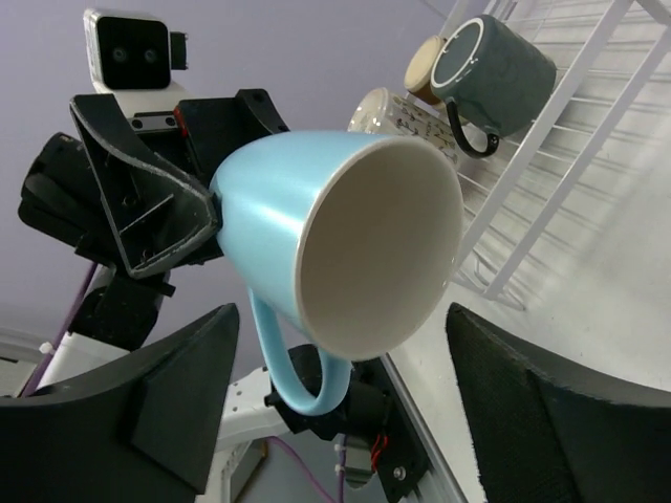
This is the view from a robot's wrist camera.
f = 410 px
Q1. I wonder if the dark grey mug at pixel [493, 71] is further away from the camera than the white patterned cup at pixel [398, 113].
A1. No.

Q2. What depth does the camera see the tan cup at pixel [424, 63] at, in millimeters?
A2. Somewhere near 466 mm.

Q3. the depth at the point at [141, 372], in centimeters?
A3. It's 8.6 cm away.

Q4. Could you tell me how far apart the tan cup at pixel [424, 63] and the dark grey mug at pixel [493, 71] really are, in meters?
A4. 0.112 m or so.

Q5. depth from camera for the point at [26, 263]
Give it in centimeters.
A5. Maybe 60.7 cm.

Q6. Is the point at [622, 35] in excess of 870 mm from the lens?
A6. No.

